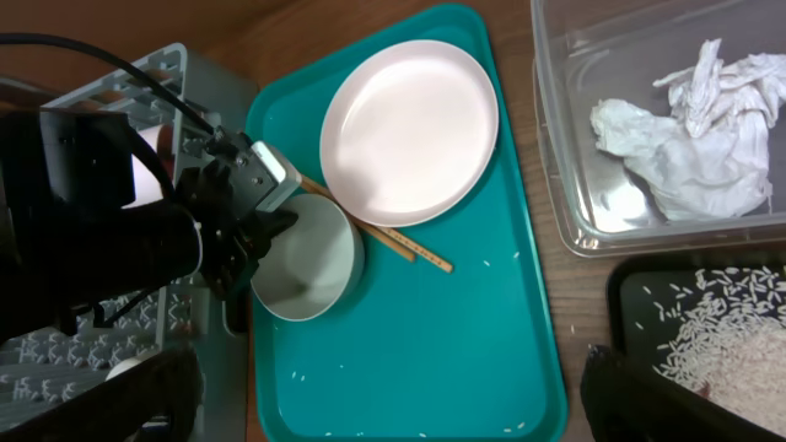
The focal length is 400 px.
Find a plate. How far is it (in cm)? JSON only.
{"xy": [410, 124], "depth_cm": 39.9}
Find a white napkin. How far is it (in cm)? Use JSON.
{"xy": [694, 151], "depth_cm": 25.7}
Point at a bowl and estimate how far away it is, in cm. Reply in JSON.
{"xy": [310, 270], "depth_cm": 42.6}
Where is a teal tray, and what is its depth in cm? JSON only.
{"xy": [424, 361], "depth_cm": 35.5}
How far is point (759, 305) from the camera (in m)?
0.258
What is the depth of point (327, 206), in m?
0.408
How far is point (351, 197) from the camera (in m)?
0.409
